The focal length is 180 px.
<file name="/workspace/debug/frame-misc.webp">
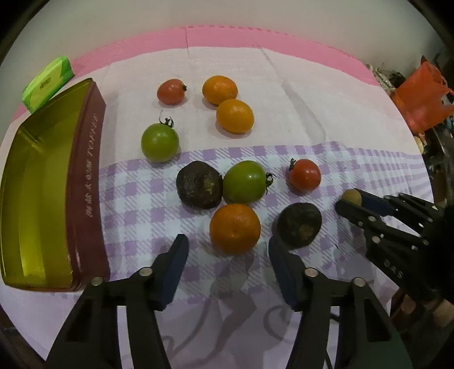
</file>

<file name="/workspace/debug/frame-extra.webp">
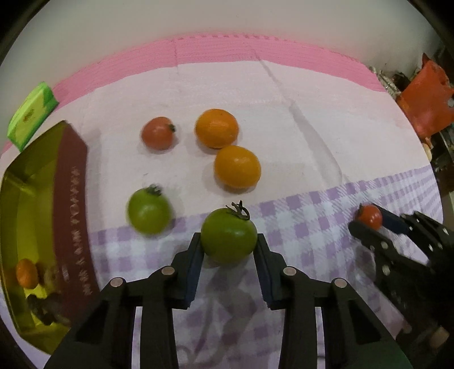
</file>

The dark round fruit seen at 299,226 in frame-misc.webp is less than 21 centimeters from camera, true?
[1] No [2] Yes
[2]
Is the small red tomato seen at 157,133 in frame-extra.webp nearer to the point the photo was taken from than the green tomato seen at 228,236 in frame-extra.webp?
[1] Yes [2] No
[2]
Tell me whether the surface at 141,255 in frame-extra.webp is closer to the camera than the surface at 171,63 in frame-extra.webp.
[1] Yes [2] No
[1]
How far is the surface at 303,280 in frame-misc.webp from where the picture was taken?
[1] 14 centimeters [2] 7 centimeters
[2]
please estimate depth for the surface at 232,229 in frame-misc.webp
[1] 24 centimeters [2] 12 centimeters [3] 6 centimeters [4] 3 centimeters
[2]
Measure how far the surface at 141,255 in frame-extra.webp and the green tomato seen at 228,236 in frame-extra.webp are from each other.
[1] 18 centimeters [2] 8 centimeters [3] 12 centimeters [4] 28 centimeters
[2]
